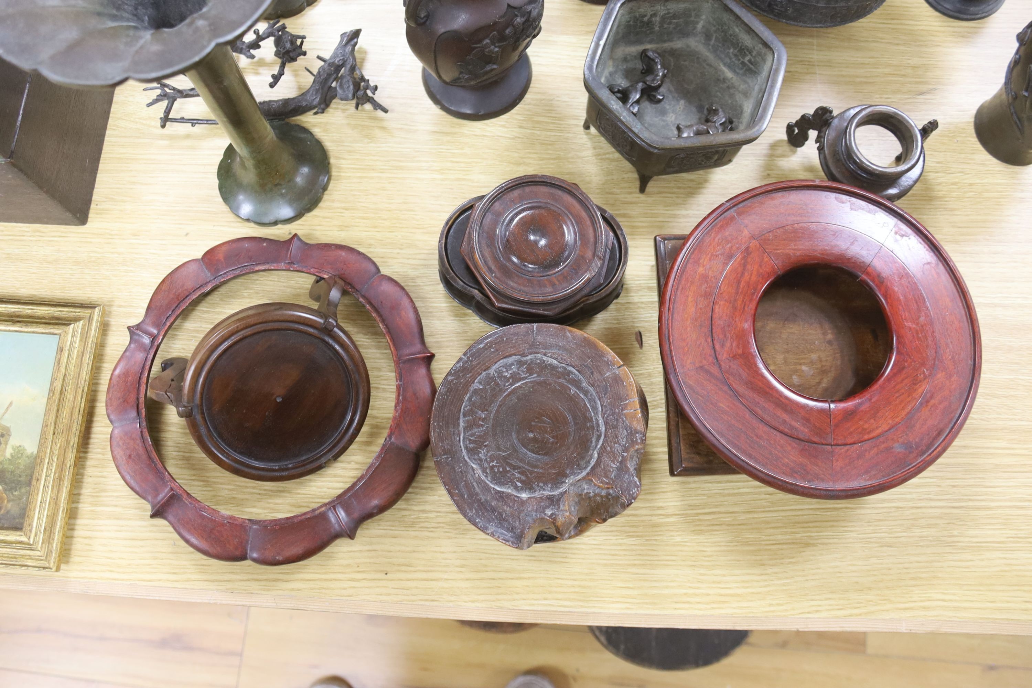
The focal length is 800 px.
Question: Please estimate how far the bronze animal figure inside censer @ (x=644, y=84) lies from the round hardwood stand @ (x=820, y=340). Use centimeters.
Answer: about 26.6 centimeters

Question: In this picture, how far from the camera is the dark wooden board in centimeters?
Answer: about 64.9 centimeters

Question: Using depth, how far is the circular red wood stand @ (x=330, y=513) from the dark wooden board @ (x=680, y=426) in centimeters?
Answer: about 28.4 centimeters

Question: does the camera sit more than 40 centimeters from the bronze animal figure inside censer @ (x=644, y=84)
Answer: yep

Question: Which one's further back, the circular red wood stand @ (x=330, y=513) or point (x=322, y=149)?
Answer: point (x=322, y=149)

